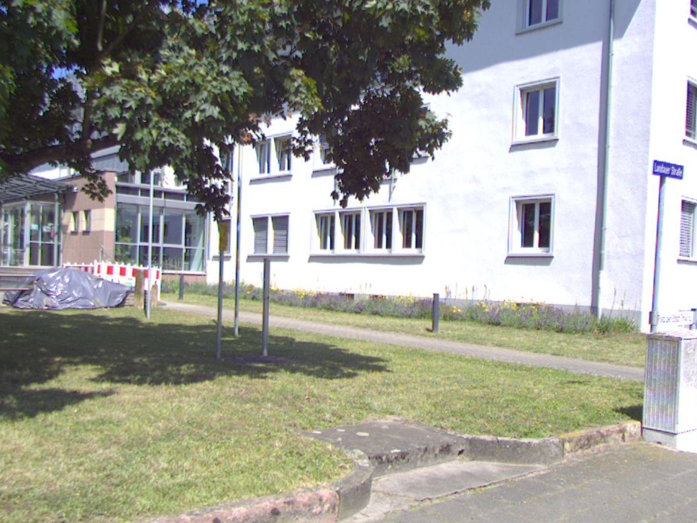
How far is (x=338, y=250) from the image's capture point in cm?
2534

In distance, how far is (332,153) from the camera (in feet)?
33.5

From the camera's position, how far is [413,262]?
2286 cm

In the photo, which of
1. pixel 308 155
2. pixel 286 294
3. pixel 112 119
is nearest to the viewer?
pixel 112 119

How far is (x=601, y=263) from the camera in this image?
60.5 feet

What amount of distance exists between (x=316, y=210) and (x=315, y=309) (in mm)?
5069

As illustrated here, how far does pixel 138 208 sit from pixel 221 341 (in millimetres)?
18045

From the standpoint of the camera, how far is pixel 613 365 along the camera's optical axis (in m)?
12.0

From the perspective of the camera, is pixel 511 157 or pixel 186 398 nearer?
pixel 186 398

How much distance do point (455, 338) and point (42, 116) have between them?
31.1 feet

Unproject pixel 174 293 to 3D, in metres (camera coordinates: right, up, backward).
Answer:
(-6.71, -1.21, -27.11)

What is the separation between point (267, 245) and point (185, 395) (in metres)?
22.0

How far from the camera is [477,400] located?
6897mm

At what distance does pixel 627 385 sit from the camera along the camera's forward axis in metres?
8.86

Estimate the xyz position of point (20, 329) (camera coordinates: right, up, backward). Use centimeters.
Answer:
(-636, -126, -1344)

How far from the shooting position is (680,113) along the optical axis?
18.8 metres

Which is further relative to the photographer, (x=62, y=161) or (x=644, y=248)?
(x=644, y=248)

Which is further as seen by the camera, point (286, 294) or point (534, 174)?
point (286, 294)

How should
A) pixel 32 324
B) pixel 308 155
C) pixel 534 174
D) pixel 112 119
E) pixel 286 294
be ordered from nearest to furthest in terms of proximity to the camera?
pixel 112 119 < pixel 308 155 < pixel 32 324 < pixel 534 174 < pixel 286 294

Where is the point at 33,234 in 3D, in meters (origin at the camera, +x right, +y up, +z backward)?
(-14.98, 1.25, -33.14)

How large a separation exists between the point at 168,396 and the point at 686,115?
17021 millimetres

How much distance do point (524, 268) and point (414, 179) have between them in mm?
4794

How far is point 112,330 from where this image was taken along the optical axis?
13.9 meters
